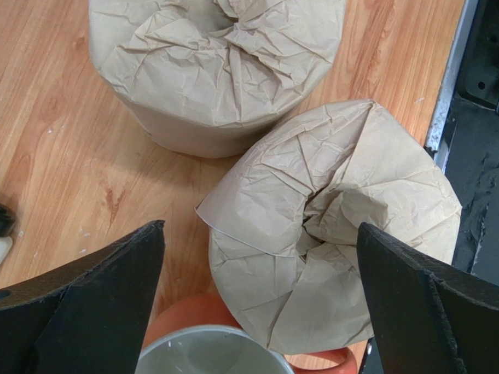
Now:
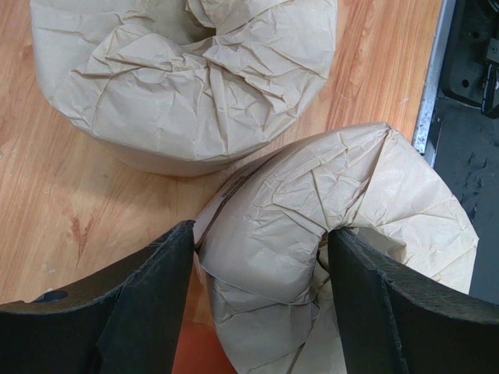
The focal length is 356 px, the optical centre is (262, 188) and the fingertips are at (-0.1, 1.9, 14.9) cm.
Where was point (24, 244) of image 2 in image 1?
[65, 209]
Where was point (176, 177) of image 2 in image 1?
[200, 159]
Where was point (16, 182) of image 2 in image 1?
[62, 154]
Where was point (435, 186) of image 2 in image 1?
[418, 156]
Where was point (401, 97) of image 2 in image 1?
[417, 96]
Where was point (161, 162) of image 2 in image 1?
[185, 131]
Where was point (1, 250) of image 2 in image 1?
[45, 212]
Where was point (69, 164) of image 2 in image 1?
[108, 141]
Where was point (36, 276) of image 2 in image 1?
[73, 238]
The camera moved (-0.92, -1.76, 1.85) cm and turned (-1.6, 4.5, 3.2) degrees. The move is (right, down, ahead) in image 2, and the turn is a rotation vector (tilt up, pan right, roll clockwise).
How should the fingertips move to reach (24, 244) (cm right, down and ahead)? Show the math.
Match in image 1: (65, 209)
Lens distortion: small
With the camera's turn undone = (65, 209) rotated by (1.6, -4.5, -3.2) degrees = (28, 212)
Disparity in y = 212 − 244 = -32 px
Pixels from centre = 212 − 188 = 24 px
Depth = (focal length × move down − pixels from centre × move ahead) ÷ disparity = (356 × (-1.76) − 24 × 1.85) ÷ (-32) = (-626.56 − 44.4) ÷ (-32) = -670.96 ÷ (-32) = 21.0 cm
Right of the camera ≈ -14.2 cm
Down from the camera ≈ 3.4 cm
From the fingertips = (right, down, depth) − fingertips = (-14.2, 3.4, 21.0) − (-0.1, 1.9, 14.9) = (-14.1, 1.5, 6.1) cm
Would the fingertips close on that exact spot? no
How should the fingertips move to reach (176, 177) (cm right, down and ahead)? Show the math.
Match in image 1: (200, 159)
Lens distortion: small
With the camera's turn undone = (200, 159) rotated by (1.6, -4.5, -3.2) degrees = (169, 153)
Disparity in y = 153 − 177 = -24 px
Pixels from centre = 153 − 188 = -35 px
Depth = (focal length × move down − pixels from centre × move ahead) ÷ disparity = (356 × (-1.76) − (-35) × 1.85) ÷ (-24) = (-626.56 − (-64.75)) ÷ (-24) = -561.81 ÷ (-24) = 23.4 cm
Right of the camera = (x − centre x) × depth ÷ focal length = (176 − 262) × 23.4 ÷ 356 = -5.7 cm
Down from the camera = (y − centre y) × depth ÷ focal length = (177 − 188) × 23.4 ÷ 356 = -0.7 cm
From the fingertips = (right, down, depth) − fingertips = (-5.7, -0.7, 23.4) − (-0.1, 1.9, 14.9) = (-5.6, -2.6, 8.5) cm
Would the fingertips close on that exact spot? no
